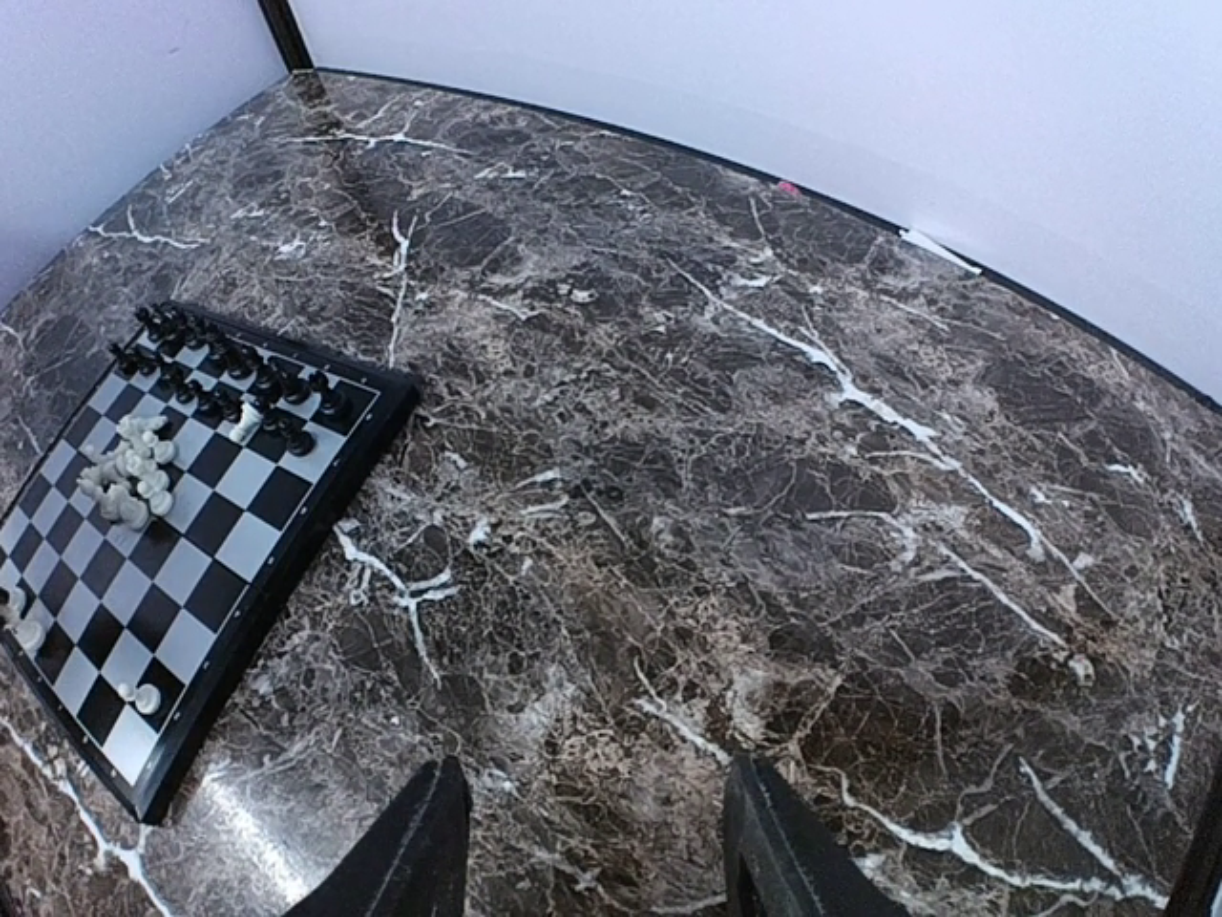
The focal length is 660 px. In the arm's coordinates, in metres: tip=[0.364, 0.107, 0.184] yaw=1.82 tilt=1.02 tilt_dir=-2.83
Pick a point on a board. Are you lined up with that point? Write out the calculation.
Board: pixel (167, 606)
Going straight down, the gripper lands at: (640, 818)
Error right in the image ≈ -0.250 m
Error up in the image ≈ 0.088 m
Image right, in the arm's axes = (cos(yaw), sin(yaw)) = (cos(1.82), sin(1.82)) = (-0.247, 0.969)
Image up, in the arm's axes = (-sin(yaw), cos(yaw)) = (-0.969, -0.247)
Move = error right · image right + error up · image up = -0.250 · (-0.247, 0.969) + 0.088 · (-0.969, -0.247) = (-0.024, -0.264) m
Goal = tip + move = (0.364, 0.107) + (-0.024, -0.264) = (0.340, -0.157) m
Distance to move = √((-0.024)² + (-0.264)²) = 0.265 m
Lined up (within 0.02 m)? 0.265 ≥ 0.02, so no
